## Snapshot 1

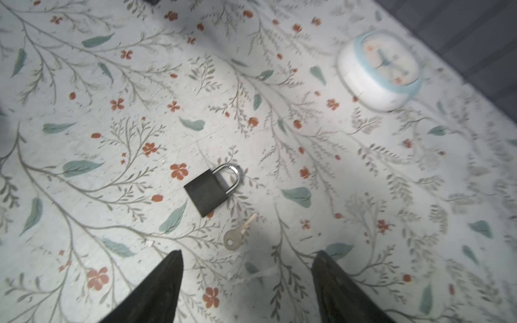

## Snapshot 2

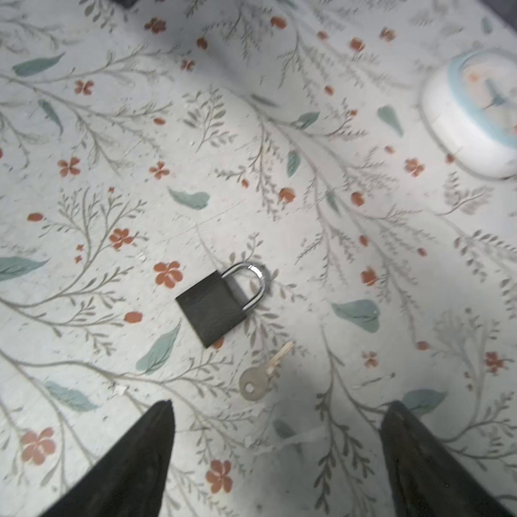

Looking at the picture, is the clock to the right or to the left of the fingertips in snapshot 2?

right

